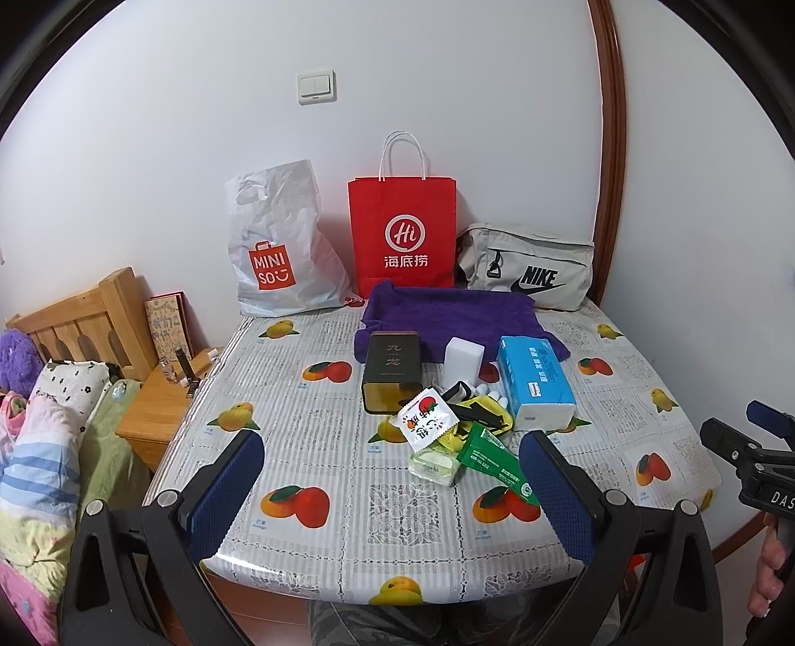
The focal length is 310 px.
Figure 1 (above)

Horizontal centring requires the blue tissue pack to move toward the left.
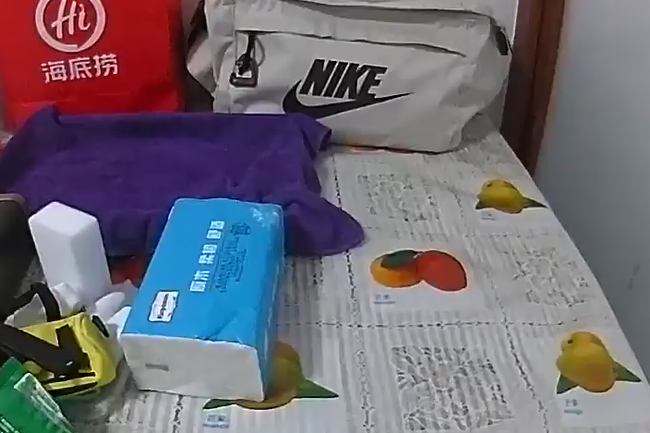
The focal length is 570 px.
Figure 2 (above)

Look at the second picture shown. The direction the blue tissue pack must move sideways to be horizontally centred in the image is right.
